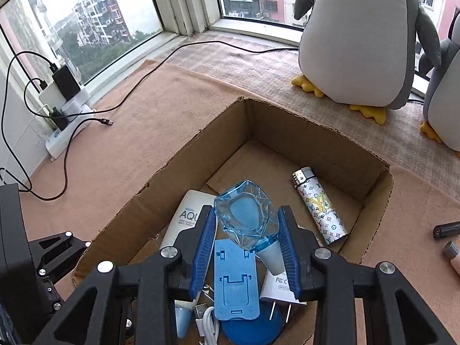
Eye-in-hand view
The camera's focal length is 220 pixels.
Input: open gripper how much for the white monogram-printed sleeve located at column 319, row 207 (m)?
Output: around 0.022 metres
Input: Estimate how far from the lens the white monogram-printed sleeve located at column 319, row 207 is. Use m.
Output: around 0.188 metres
